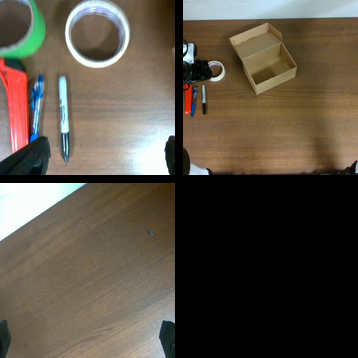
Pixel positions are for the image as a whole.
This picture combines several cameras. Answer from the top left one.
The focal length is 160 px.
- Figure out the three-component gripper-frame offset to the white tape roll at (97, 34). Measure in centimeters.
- left: 1.7cm; up: 3.9cm; forward: 18.6cm
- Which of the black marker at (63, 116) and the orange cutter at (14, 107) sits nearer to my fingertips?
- the black marker
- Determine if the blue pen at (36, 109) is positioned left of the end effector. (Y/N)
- Y
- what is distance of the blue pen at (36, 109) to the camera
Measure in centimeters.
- 23.3cm
